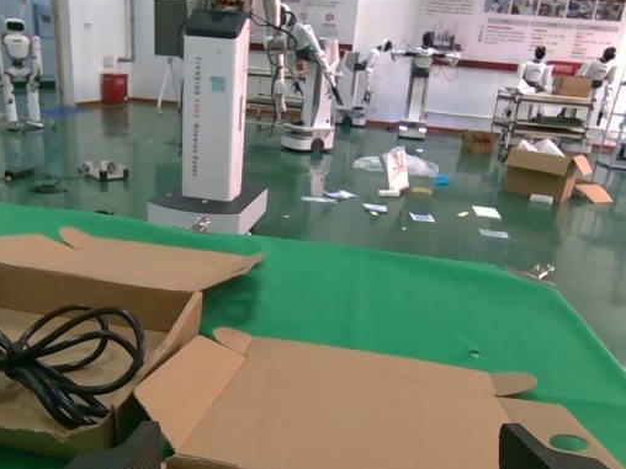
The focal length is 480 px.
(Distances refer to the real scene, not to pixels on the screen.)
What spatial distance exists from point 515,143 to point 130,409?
19.662 feet

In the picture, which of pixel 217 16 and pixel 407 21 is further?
pixel 407 21

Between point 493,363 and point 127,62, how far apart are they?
7772 millimetres

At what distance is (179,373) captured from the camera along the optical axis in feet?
1.197

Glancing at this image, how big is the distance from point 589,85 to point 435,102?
189.0 cm

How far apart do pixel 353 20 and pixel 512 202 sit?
359.3cm

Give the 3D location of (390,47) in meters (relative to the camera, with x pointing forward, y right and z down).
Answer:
(6.467, 1.022, -2.499)

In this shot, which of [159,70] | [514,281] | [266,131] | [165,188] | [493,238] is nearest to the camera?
[514,281]

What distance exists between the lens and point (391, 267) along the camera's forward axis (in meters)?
0.730

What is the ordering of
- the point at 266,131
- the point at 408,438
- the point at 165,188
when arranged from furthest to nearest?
the point at 266,131
the point at 165,188
the point at 408,438

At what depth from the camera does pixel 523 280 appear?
733mm

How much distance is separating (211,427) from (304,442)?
6.4 centimetres

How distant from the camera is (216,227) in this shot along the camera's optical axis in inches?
97.34

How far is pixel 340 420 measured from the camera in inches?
14.18

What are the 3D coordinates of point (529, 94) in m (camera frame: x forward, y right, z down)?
(5.603, 2.474, -1.611)

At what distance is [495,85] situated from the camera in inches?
257.74

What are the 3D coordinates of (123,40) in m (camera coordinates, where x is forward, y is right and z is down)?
(7.001, -2.804, -2.886)

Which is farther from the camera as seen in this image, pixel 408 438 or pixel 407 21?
pixel 407 21

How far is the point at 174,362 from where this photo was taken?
37.4 cm

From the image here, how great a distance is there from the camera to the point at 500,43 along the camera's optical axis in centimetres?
638.3

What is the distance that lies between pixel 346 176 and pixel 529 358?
13.993 feet

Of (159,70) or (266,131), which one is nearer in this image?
(266,131)

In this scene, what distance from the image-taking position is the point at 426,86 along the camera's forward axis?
6.508 meters
